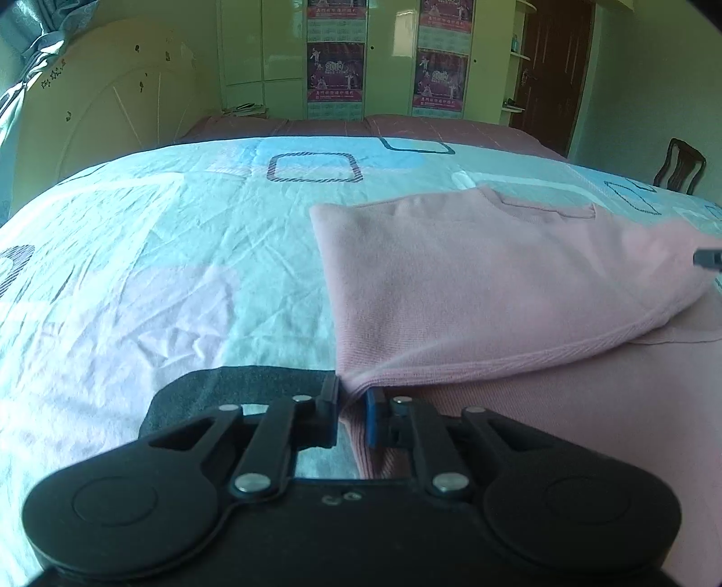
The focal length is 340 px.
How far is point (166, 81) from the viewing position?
1008 millimetres

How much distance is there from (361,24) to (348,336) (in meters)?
2.353

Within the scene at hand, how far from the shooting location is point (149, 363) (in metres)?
0.156

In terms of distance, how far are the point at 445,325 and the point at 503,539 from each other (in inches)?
5.48

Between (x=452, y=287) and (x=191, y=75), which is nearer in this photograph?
(x=452, y=287)

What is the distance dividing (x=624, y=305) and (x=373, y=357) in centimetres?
20.4

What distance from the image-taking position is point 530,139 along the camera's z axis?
1502 mm

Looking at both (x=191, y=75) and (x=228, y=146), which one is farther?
(x=191, y=75)

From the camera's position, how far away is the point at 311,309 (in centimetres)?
19.5

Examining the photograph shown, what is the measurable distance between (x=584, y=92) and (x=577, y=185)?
10.693 ft

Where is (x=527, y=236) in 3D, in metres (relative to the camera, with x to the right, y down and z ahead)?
(0.153, -0.063, 0.266)

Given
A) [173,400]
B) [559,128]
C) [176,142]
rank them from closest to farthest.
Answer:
[173,400] → [176,142] → [559,128]

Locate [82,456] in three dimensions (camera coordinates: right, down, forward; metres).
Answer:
(-0.130, 0.071, 0.110)

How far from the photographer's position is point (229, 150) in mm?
412

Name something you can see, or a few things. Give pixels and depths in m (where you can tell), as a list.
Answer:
- bed sheet (158, 253): 0.227 m
- cream headboard (104, 118): 0.672 m
- pink garment (474, 289): 0.201 m
- dark chair (682, 165)
- dusky pink cover (406, 127): 1.434 m

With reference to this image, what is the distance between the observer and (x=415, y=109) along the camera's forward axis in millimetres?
2074

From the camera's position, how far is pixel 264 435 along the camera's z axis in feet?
0.253

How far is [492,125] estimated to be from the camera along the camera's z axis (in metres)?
1.683
